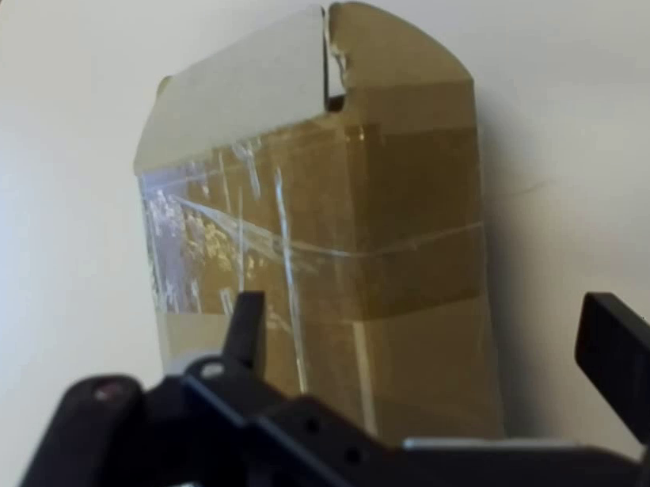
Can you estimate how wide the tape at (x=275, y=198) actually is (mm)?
59
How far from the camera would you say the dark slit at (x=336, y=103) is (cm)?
17.1
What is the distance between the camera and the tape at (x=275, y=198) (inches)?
7.1
